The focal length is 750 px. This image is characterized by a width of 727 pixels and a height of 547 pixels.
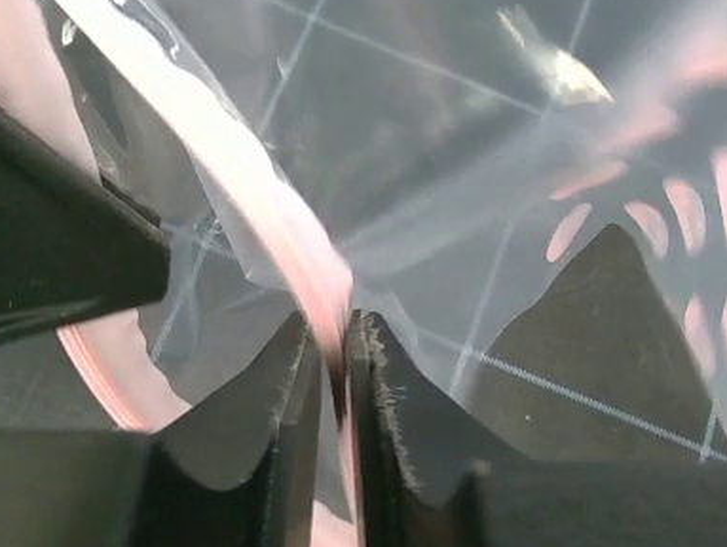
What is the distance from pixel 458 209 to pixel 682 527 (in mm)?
273

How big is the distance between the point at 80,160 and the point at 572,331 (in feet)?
0.752

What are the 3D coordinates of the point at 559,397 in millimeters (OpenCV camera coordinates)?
(76, 48, 293)

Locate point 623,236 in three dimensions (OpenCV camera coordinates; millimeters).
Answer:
(108, -16, 312)

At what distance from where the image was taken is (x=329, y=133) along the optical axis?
301 mm

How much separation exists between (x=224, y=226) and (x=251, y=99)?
0.054 meters

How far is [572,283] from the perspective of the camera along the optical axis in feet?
0.997

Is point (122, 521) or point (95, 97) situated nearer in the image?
point (122, 521)

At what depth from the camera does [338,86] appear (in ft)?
1.003

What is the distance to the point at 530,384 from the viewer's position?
0.961ft

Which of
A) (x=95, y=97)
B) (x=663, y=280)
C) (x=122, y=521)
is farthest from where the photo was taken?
(x=663, y=280)

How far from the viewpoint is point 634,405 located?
298 mm

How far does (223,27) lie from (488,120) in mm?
118

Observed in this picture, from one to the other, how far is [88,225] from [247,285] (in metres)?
0.169

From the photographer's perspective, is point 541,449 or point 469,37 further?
point 469,37

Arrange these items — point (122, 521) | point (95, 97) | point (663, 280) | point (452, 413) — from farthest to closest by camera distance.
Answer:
point (663, 280) > point (95, 97) > point (452, 413) > point (122, 521)

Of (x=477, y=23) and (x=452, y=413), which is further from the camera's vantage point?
(x=477, y=23)

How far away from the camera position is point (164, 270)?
130mm

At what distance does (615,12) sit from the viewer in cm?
33.4

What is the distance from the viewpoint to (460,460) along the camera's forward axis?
81 millimetres

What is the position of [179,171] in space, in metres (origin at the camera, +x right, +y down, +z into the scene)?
(-0.072, -0.040, 0.287)

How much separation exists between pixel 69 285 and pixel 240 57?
20.4cm

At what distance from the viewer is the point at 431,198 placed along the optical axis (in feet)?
0.991
